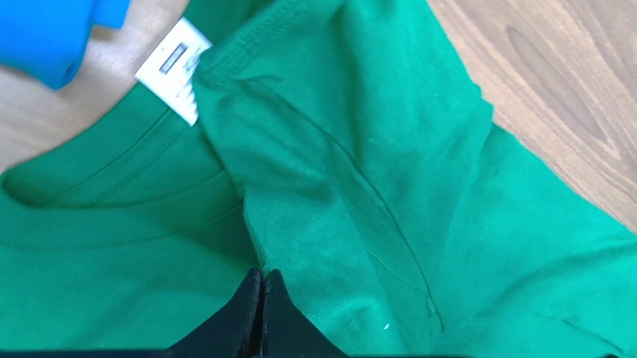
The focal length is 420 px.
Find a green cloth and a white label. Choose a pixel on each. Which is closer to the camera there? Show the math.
Green cloth: pixel (345, 179), depth ≈ 23.3 cm
White label: pixel (166, 70), depth ≈ 18.1 cm
Comparison: 18.1 < 23.3
Closer: white label
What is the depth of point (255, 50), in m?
0.19
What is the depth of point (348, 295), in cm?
21.3
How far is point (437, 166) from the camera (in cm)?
25.5
